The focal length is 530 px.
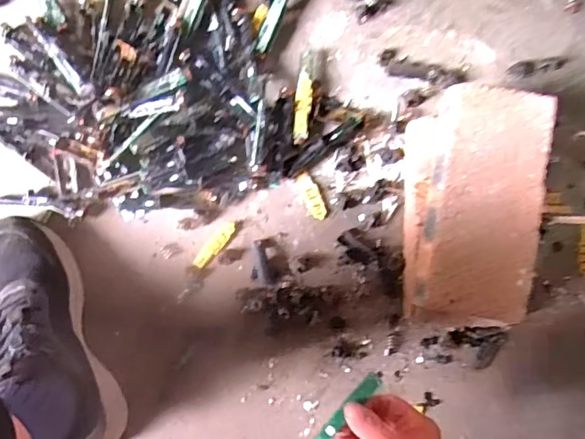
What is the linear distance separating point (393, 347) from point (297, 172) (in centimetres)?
22.5

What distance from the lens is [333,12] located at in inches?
23.22

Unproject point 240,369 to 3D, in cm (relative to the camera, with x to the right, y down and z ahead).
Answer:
(-5.8, 16.6, 58.1)

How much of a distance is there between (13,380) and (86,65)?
316mm

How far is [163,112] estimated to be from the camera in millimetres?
548

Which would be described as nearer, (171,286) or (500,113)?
(500,113)

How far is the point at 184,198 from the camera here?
22.26 inches

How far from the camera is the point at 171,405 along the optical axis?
1.891 feet

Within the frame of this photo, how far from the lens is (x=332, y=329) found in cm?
59.6

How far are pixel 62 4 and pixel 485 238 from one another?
1.630 ft

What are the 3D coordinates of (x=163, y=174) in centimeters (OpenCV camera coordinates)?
(-13.5, -4.7, 54.9)

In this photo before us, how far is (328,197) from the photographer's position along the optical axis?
0.592m

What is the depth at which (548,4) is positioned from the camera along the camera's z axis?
60.9 cm

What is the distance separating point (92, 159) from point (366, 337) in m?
0.359

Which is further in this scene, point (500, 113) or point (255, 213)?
point (255, 213)

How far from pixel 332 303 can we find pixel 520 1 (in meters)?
0.403

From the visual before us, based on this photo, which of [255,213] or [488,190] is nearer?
[488,190]

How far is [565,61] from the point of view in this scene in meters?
0.612

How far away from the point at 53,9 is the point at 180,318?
1.164 feet

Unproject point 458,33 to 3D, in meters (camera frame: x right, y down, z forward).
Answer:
(0.187, -0.210, 0.601)

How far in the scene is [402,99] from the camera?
598 mm
